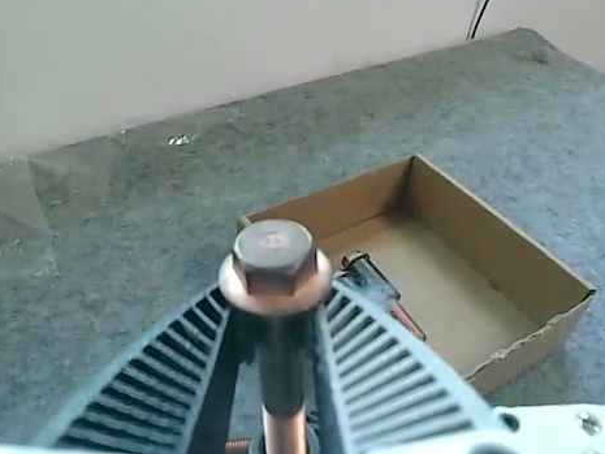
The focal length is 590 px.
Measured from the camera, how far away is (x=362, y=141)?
52.6 centimetres

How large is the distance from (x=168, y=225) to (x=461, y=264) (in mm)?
211

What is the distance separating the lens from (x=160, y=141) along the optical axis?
503mm

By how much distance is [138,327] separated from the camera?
35.8 centimetres

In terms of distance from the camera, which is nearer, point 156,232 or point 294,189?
point 156,232

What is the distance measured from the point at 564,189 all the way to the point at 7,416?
43.4 centimetres

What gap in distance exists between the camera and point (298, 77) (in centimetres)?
58.9

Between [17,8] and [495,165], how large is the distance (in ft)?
1.30

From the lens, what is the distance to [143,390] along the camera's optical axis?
0.301ft

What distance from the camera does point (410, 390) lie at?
9.3cm

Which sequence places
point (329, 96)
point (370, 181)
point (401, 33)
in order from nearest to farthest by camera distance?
point (370, 181), point (329, 96), point (401, 33)

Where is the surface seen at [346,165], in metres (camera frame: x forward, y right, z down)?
(0.496, 0.038, -0.052)

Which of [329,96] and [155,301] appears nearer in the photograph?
[155,301]

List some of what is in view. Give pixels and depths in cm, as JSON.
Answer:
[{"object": "bolt", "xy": [276, 256], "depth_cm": 10.9}]

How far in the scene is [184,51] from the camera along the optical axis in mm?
501

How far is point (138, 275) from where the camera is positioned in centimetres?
38.9

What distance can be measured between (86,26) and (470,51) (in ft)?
1.43

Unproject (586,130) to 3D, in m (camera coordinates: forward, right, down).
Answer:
(0.567, 0.271, -0.092)
